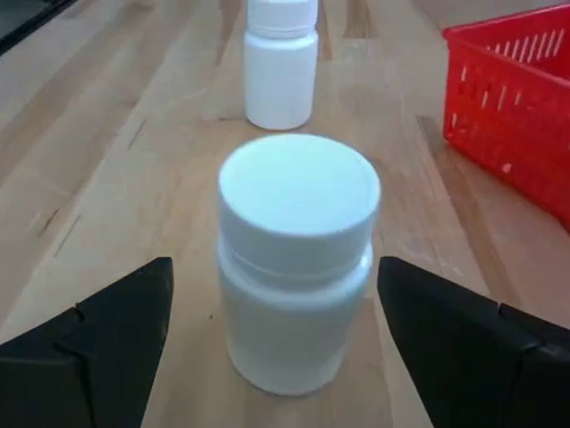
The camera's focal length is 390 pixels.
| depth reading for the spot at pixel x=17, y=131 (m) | 0.22 |
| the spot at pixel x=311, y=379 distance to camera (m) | 0.11 |
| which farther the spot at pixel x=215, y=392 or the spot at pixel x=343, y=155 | spot at pixel x=215, y=392 |
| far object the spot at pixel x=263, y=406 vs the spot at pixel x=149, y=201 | spot at pixel x=149, y=201 |
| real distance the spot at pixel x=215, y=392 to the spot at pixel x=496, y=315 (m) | 0.08 |
